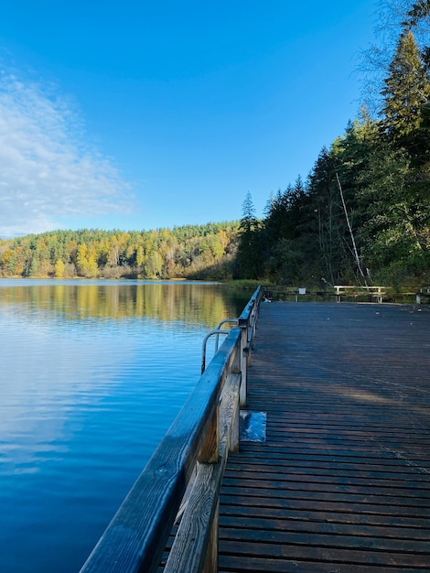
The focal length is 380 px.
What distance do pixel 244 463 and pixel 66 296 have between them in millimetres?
39643

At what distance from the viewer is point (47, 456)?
244 inches

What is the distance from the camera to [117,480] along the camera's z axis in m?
5.52

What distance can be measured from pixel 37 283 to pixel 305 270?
5854 cm

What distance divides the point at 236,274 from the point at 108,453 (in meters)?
57.9

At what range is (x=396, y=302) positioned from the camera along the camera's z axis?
20.0m

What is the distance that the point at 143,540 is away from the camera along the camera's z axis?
70 centimetres

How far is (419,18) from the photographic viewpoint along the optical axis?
11.0 metres

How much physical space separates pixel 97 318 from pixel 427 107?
61.2 feet

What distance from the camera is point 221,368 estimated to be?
2.01 meters

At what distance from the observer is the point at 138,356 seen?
12930 millimetres

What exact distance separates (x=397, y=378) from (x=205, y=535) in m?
5.17

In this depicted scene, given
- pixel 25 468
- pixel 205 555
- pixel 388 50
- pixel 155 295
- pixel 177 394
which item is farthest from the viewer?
pixel 155 295

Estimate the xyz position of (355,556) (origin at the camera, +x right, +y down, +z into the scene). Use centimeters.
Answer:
(74, 142, 200)

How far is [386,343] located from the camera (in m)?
8.37

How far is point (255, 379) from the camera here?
545 centimetres

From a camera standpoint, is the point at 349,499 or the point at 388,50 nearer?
the point at 349,499

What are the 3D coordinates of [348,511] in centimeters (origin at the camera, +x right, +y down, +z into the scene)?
(83, 140, 237)

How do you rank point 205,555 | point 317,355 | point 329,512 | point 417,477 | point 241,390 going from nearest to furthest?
point 205,555 < point 329,512 < point 417,477 < point 241,390 < point 317,355

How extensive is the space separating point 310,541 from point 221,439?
0.78 metres

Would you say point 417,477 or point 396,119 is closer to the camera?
point 417,477

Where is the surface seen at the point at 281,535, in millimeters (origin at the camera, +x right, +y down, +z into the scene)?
(375, 1409, 2139)

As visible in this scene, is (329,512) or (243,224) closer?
(329,512)
